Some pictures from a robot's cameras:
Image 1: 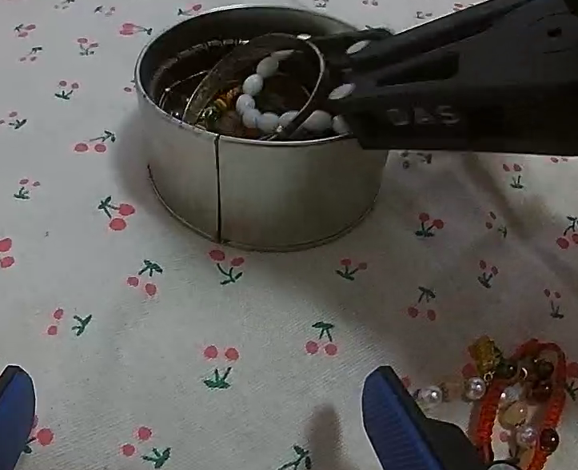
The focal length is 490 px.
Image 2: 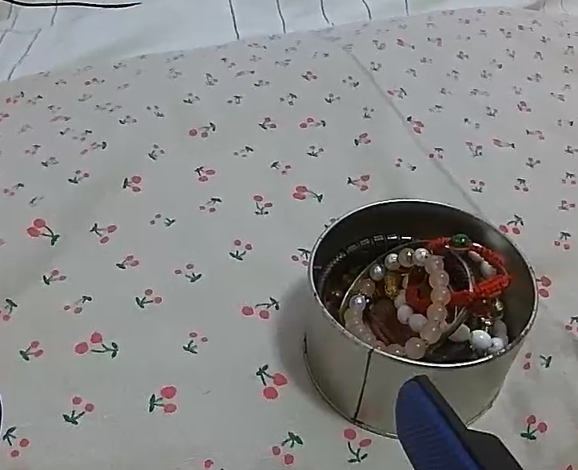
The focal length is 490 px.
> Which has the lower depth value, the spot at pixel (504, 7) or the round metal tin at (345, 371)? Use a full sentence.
The spot at pixel (504, 7) and the round metal tin at (345, 371) differ in depth, and the closer of them is the round metal tin at (345, 371).
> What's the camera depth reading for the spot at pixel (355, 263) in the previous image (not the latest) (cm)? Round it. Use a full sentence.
From the lens, the spot at pixel (355, 263) in the previous image (not the latest) is about 17 cm away.
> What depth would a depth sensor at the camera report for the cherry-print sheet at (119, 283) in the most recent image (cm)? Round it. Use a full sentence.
The picture puts the cherry-print sheet at (119, 283) in the most recent image at a depth of 23 cm.
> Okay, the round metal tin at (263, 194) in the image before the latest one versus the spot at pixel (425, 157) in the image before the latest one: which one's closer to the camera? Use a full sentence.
Between the spot at pixel (425, 157) in the image before the latest one and the round metal tin at (263, 194) in the image before the latest one, the nearer to the camera turns out to be the round metal tin at (263, 194) in the image before the latest one.
